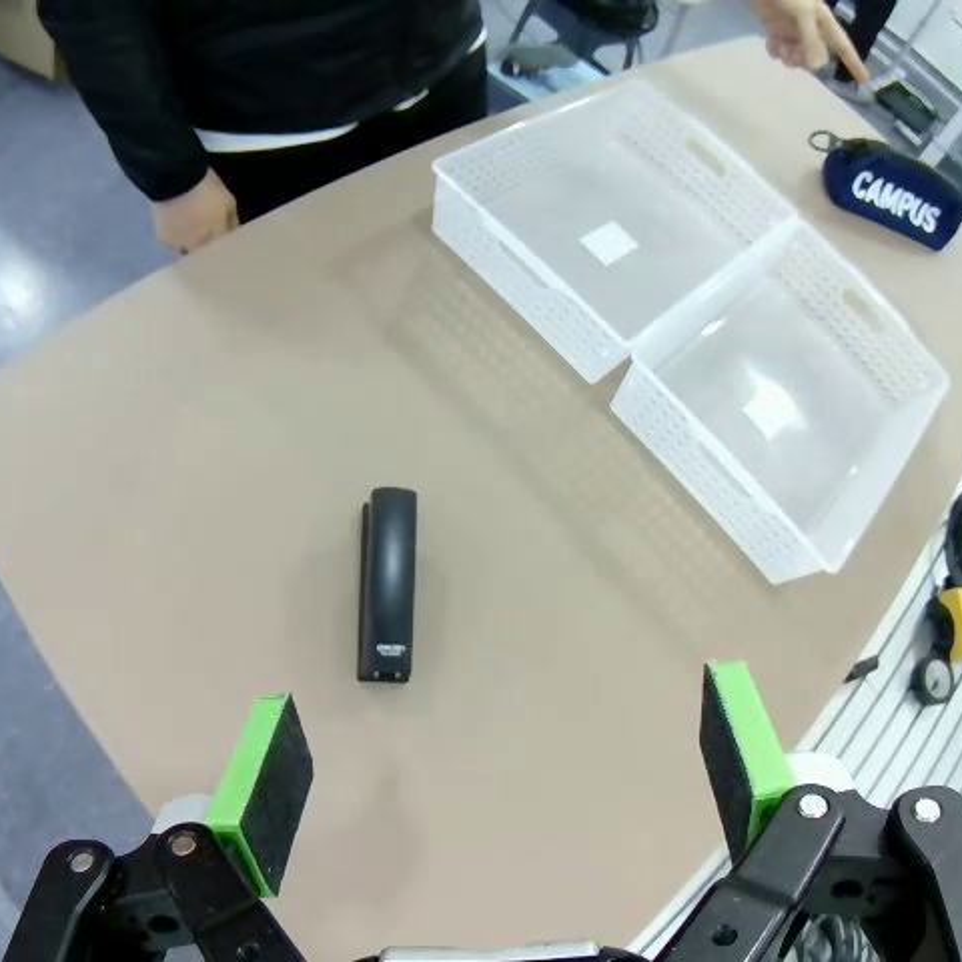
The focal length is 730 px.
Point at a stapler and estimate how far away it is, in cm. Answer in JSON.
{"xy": [387, 584], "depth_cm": 42.2}
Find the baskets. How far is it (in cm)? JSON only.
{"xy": [692, 311], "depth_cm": 53.7}
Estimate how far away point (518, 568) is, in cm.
49.4
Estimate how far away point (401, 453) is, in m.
0.51
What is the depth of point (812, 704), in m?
0.49
